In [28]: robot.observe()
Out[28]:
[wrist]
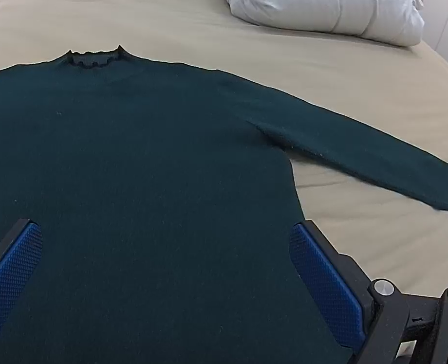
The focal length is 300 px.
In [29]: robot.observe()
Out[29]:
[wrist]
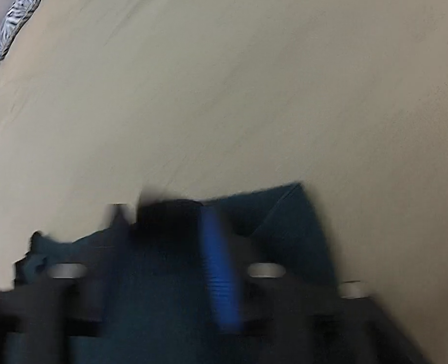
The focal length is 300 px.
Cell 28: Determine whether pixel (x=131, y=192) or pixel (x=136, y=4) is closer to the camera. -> Pixel (x=131, y=192) is closer.
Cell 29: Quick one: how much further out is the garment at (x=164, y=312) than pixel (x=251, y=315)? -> About 0.077 meters.
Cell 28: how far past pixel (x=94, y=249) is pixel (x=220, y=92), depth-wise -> It's 0.188 meters deeper.
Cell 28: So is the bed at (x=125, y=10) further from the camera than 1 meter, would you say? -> No.
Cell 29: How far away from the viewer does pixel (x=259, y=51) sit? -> Looks like 0.162 meters.
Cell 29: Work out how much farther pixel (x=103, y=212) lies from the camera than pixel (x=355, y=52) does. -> Roughly 0.090 meters.
